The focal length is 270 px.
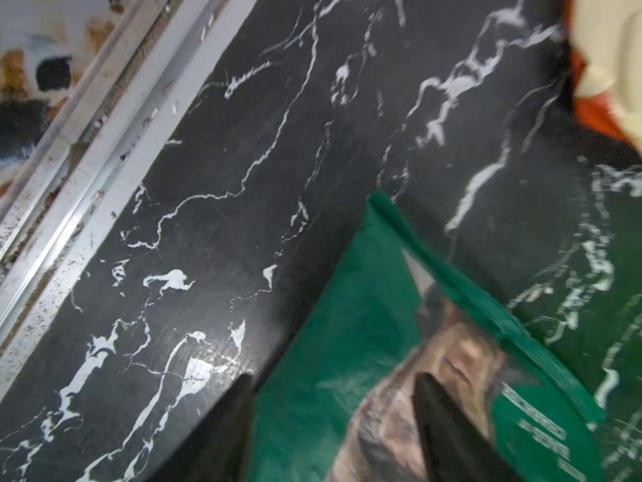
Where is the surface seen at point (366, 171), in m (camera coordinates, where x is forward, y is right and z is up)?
(0.144, 0.025, 0.035)

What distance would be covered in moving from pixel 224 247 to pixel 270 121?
0.07 m

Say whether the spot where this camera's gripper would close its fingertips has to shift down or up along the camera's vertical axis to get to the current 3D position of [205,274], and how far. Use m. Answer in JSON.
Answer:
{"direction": "up", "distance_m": 0.033}

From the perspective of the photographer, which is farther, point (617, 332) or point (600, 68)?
point (617, 332)

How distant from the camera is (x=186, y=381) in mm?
146

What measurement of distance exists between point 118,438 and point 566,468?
235mm

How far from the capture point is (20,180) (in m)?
0.17

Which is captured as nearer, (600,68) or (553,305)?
(600,68)

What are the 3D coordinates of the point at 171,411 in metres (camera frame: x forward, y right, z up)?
(0.147, -0.077, -0.083)

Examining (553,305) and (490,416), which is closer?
(490,416)

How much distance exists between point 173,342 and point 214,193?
75 millimetres

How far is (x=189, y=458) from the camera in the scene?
0.06m

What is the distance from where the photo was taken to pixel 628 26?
4.91 inches

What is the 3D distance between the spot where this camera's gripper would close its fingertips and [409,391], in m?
0.04

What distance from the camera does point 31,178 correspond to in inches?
6.83

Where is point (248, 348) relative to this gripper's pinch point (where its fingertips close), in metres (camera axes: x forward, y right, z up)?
(0.051, -0.044, -0.005)

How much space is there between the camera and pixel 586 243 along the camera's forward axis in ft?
0.50

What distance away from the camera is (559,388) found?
0.14m

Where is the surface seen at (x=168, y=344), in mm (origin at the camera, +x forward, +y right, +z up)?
(145, -78, -49)

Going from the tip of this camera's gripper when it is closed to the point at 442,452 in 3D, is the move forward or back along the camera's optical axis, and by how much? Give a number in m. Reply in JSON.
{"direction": "back", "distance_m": 0.022}

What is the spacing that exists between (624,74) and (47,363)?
0.32 metres

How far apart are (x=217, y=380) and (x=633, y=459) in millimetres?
266

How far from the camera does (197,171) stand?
140 mm

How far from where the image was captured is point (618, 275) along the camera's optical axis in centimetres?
15.6

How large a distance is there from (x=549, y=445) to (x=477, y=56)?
20.1 cm
